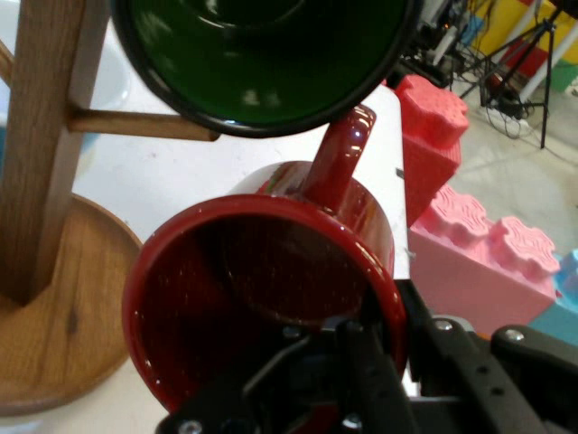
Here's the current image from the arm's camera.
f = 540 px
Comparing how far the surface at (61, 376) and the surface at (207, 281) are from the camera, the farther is the surface at (61, 376).
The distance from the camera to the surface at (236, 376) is 12 cm.
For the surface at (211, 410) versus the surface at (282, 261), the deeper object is the surface at (282, 261).
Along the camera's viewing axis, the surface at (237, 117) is 17 cm out.
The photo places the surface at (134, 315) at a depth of 17 cm.
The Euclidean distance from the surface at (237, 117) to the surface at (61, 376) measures 19 cm.
